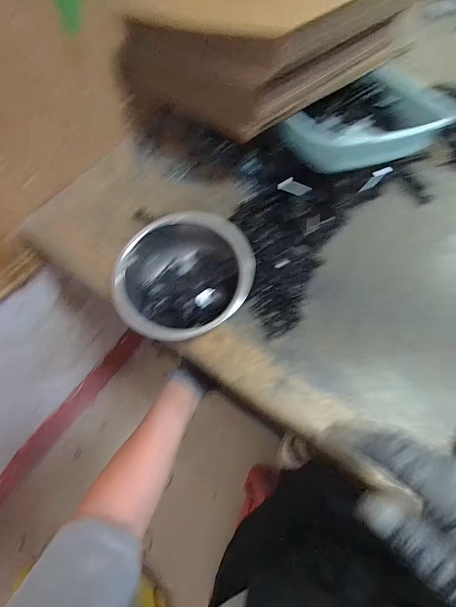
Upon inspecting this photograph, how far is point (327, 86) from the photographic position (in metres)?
0.501

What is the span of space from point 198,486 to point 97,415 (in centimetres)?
43.6

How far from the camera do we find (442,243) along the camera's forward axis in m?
0.468

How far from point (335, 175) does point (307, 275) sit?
0.194 meters

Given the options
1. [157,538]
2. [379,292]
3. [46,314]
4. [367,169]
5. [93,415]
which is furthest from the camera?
[93,415]

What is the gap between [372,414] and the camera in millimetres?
356

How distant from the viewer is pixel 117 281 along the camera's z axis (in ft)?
1.246

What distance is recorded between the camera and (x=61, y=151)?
1.702 feet

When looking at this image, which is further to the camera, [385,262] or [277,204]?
[277,204]

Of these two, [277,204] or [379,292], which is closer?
[379,292]

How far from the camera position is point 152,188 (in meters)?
0.553

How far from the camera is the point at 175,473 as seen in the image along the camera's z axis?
0.966 m

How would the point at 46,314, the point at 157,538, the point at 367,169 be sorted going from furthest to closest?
1. the point at 157,538
2. the point at 46,314
3. the point at 367,169

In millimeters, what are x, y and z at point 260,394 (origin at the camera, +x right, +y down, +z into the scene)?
(42, 116, 377)

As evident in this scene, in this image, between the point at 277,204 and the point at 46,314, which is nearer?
the point at 277,204

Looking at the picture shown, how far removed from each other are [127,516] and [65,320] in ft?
1.860

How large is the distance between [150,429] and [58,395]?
0.656 metres

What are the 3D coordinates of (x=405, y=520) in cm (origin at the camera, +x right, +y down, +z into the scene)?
(11.2, 13.7, 18.4)

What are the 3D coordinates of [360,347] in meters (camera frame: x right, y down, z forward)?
(0.180, 0.060, 0.397)

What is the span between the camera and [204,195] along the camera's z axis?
540 millimetres

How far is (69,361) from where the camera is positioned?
2.837 ft

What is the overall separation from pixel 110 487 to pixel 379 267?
18.46 inches

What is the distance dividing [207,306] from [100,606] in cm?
30.3
